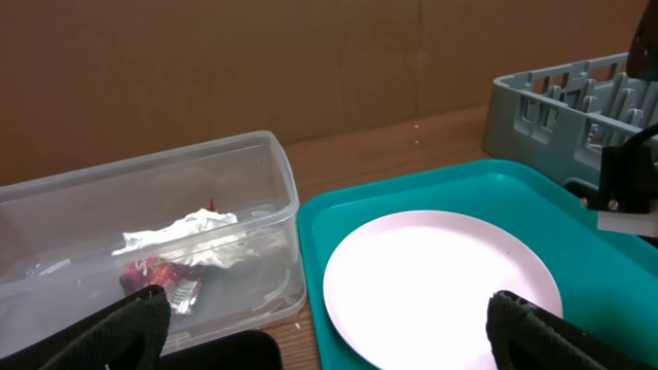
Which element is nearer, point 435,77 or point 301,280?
point 301,280

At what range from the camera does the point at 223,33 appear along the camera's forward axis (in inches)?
19.88

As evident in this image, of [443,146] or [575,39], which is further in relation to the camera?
[575,39]

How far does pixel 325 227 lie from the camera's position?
1.288 feet

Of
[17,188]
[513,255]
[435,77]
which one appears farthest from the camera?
[435,77]

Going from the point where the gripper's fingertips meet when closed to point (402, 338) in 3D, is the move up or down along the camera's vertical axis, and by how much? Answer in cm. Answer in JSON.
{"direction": "down", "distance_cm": 8.4}

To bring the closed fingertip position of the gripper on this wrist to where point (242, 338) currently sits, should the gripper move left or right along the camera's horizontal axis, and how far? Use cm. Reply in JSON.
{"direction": "left", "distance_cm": 5.9}

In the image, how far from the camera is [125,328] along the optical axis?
0.076 metres

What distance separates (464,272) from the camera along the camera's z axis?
0.970 feet

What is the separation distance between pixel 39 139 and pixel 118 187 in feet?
0.909

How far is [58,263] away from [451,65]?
2.183 ft

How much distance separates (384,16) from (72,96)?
501 millimetres

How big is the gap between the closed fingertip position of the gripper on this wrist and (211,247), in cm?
17.0

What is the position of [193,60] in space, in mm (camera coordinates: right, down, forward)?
(-210, -194, 513)

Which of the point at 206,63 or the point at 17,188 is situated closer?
the point at 17,188

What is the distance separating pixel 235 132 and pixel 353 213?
0.944 ft

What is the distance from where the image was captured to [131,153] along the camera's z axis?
55.8 cm

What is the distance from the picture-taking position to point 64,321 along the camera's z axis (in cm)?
24.5

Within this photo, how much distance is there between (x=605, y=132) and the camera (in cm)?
34.4

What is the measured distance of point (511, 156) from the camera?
0.463 metres

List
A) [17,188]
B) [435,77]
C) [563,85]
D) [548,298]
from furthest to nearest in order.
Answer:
[435,77] > [563,85] > [17,188] > [548,298]

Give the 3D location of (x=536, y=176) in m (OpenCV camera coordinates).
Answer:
(0.252, -0.012, 0.405)

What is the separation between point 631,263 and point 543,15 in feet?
1.687

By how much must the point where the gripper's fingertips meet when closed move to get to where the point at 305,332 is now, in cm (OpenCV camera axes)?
(-1.9, 8.9, 18.3)

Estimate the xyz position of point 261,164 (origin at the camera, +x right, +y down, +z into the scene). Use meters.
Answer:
(-0.081, -0.025, 0.396)

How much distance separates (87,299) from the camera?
23.7 centimetres

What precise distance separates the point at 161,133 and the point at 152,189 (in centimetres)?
21.4
